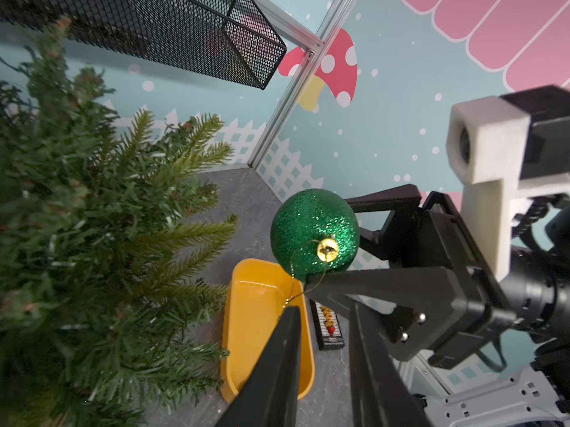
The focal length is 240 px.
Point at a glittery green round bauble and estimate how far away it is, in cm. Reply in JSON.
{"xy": [315, 215], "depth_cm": 13.4}
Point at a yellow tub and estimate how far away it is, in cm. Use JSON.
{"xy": [258, 294], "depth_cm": 55.9}
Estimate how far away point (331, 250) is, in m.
0.13
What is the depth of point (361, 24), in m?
0.65
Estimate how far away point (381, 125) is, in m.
0.67
